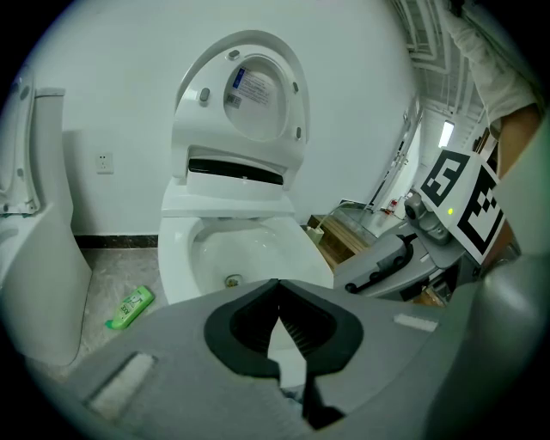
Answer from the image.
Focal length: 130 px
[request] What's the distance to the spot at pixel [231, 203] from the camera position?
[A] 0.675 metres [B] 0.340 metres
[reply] [B] 0.340 metres
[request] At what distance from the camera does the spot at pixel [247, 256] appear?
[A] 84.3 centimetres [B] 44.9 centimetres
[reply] [B] 44.9 centimetres
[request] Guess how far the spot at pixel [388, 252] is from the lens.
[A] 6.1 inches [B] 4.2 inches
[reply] [B] 4.2 inches
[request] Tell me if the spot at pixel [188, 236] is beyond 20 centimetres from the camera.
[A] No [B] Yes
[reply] [B] Yes
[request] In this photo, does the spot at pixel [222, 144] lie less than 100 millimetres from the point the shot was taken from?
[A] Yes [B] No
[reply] [B] No
